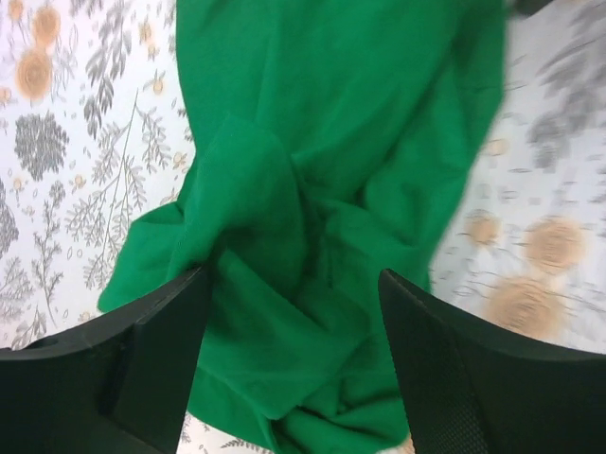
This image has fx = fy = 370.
Give me the side offset to the green cloth at (342, 113), measured from the fingertips. In metres, please. No need to be exact. right by 0.03 meters
What forward advance puts the fingertips level with the green cloth at (342, 113), in metres? No need to be exact. 0.11 meters
